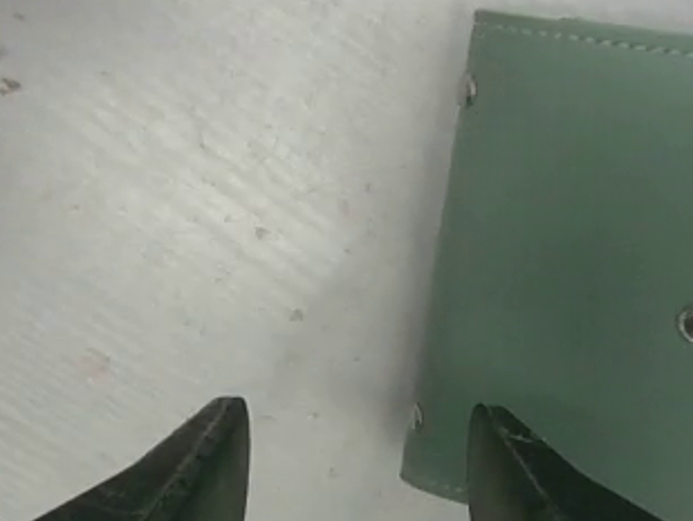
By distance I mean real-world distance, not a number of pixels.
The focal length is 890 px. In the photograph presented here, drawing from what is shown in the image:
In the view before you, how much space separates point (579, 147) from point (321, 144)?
0.183 feet

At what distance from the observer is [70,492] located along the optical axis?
0.223m

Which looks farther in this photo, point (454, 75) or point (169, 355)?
point (169, 355)

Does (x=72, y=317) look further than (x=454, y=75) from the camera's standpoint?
Yes

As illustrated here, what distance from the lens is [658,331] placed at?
0.169 meters

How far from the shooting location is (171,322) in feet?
0.681

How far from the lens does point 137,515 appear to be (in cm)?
9.1

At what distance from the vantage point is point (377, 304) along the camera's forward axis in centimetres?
20.0

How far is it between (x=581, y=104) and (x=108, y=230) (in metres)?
0.108

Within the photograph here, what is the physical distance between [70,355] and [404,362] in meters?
0.080

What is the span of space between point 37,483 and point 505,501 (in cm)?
15.8

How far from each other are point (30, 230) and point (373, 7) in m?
0.093

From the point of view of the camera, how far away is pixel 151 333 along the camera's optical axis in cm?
20.9

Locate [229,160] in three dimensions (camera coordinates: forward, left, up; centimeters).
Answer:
(19.6, 2.5, 2.2)

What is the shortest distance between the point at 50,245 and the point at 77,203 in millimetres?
13

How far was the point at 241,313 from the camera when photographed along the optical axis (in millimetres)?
205

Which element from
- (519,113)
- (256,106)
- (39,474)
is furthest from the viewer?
(39,474)

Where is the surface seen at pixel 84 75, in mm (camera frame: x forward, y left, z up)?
(195, 57, 40)

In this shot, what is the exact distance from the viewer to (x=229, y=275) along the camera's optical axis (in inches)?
7.98

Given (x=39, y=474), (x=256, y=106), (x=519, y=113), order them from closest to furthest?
1. (x=519, y=113)
2. (x=256, y=106)
3. (x=39, y=474)

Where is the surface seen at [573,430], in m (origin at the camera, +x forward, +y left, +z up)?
(0.179, -0.047, -0.035)

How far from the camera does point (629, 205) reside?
0.544ft

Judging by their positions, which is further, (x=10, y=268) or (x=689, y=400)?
(x=10, y=268)
